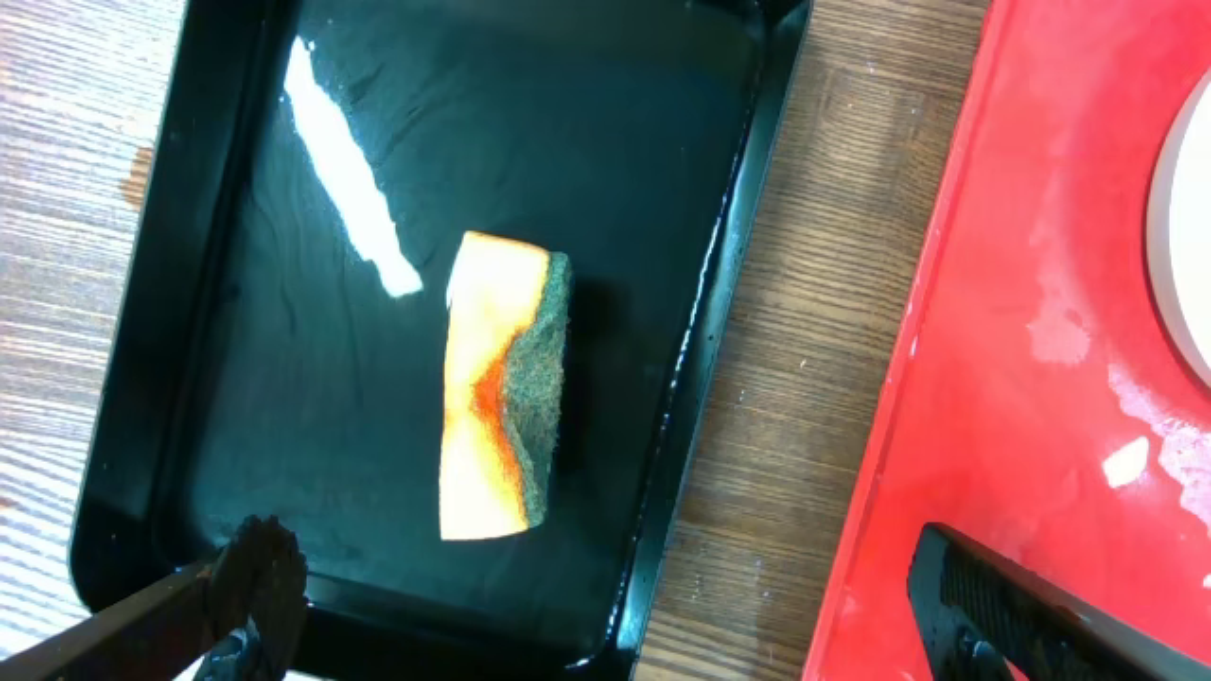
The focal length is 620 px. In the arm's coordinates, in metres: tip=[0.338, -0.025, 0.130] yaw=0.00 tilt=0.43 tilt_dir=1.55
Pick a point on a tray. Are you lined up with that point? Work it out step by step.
Tray: at (561, 123)
Where the gripper would land: (601, 420)
Gap right in the image ≈ -0.016 m
Gap up in the image ≈ 0.110 m
Image right, in the arm's axes = (cos(yaw), sin(yaw)) = (cos(0.00), sin(0.00)) = (1.000, 0.000)
Image up, in the arm's axes = (-sin(yaw), cos(yaw)) = (0.000, 1.000)
Move = gap right × image right + gap up × image up = -0.016 × (1.000, 0.000) + 0.110 × (0.000, 1.000) = (-0.016, 0.110) m
New position = tip + move = (0.338, -0.025) + (-0.016, 0.110) = (0.322, 0.085) m
Length of the move = √((-0.016)² + 0.110²) = 0.111 m
Lined up (within 0.02 m)? 0.111 ≥ 0.02, so no
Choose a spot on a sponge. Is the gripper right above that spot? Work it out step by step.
Sponge: at (511, 280)
Where the gripper would land: (601, 420)
Gap right in the image ≈ -0.028 m
Gap up in the image ≈ 0.049 m
Image right, in the arm's axes = (cos(yaw), sin(yaw)) = (cos(0.00), sin(0.00)) = (1.000, 0.000)
Image up, in the arm's axes = (-sin(yaw), cos(yaw)) = (0.000, 1.000)
Move = gap right × image right + gap up × image up = -0.028 × (1.000, 0.000) + 0.049 × (0.000, 1.000) = (-0.028, 0.049) m
New position = tip + move = (0.338, -0.025) + (-0.028, 0.049) = (0.310, 0.024) m
Length of the move = √((-0.028)² + 0.049²) = 0.056 m
Lined up (within 0.02 m)? 0.056 ≥ 0.02, so no
